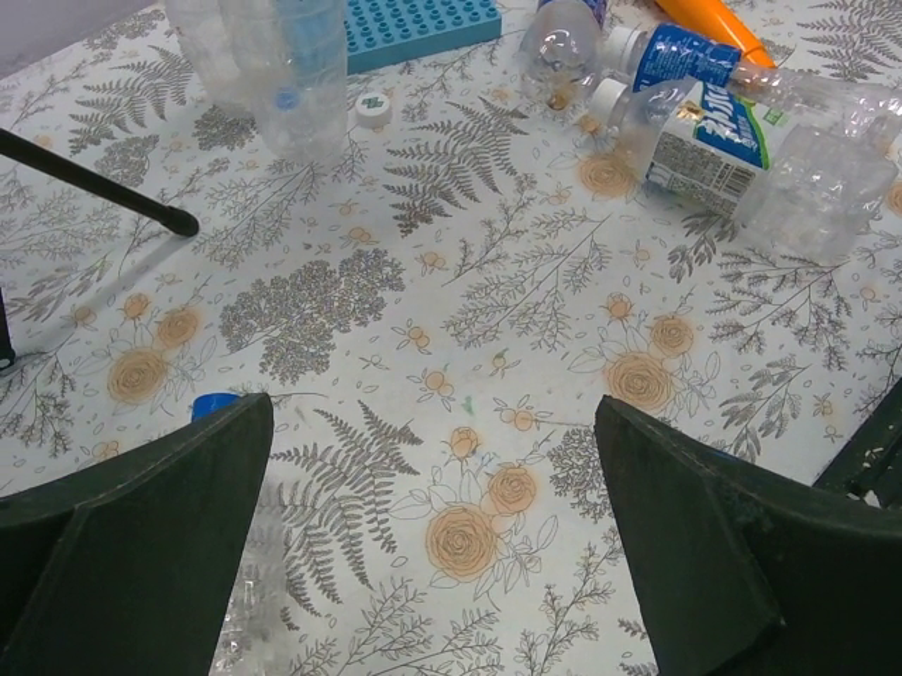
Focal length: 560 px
- Are the gripper fingertips closer than 0.2 m to the white bottle cap @ x=618, y=45? Answer yes or no.
= No.
